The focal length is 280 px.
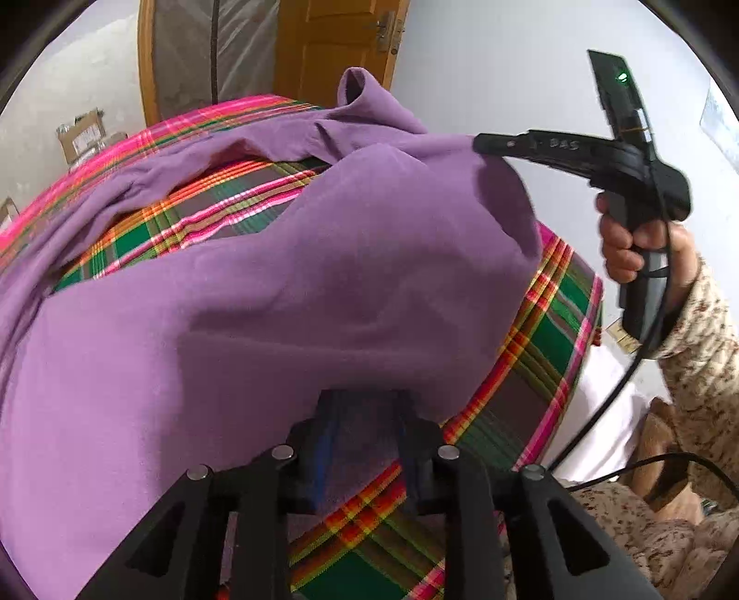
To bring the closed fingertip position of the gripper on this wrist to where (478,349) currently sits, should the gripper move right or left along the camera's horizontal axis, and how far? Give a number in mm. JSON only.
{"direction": "right", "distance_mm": 62}

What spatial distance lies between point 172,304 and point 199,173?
0.578 feet

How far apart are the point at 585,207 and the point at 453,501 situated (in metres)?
1.137

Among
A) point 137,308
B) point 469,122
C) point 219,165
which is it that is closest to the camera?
point 137,308

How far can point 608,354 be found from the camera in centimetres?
45.0

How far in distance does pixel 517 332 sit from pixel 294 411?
5.77 inches

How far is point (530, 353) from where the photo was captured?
0.535ft

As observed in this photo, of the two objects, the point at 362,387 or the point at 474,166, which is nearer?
the point at 362,387

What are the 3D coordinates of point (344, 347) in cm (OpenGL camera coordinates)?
(-1.0, -1.1, -13.7)

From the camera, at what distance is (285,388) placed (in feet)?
0.403

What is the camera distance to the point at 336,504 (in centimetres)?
10.5

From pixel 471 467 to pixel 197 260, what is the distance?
0.177 metres

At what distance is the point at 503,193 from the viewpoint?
18.7 cm

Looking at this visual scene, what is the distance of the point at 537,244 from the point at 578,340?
8.3cm

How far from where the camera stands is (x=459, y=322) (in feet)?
0.492

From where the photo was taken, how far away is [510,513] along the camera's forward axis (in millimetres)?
60

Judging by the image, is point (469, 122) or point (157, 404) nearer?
point (157, 404)

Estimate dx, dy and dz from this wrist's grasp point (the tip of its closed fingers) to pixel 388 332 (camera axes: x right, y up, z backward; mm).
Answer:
(11, 30, -12)

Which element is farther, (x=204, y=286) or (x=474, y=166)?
(x=474, y=166)

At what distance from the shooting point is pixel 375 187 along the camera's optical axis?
161 mm

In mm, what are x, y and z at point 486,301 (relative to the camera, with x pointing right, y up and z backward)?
(72, 14, -161)

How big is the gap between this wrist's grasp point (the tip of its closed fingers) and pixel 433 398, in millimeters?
33

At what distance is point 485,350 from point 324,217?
4.72 inches

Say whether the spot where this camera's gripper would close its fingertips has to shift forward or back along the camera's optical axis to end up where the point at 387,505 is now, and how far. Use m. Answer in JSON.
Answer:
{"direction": "back", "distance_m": 0.023}

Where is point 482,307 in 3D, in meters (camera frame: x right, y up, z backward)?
(0.069, 0.010, -0.159)

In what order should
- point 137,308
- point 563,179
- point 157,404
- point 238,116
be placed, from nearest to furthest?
point 157,404 < point 137,308 < point 238,116 < point 563,179

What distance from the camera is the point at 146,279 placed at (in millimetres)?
142
